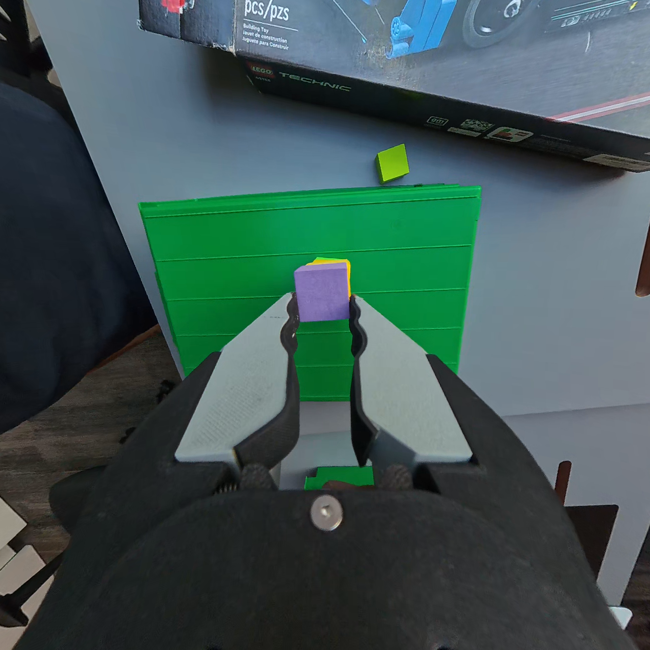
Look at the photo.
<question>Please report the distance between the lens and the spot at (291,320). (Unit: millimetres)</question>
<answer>114 millimetres</answer>
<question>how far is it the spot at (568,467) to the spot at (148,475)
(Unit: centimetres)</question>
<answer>66.8 centimetres</answer>
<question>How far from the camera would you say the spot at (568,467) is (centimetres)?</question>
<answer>48.2 centimetres</answer>
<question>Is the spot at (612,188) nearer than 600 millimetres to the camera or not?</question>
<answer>Yes</answer>
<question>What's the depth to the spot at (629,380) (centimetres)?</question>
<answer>35.2 centimetres</answer>
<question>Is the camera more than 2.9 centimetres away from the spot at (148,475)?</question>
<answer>Yes</answer>
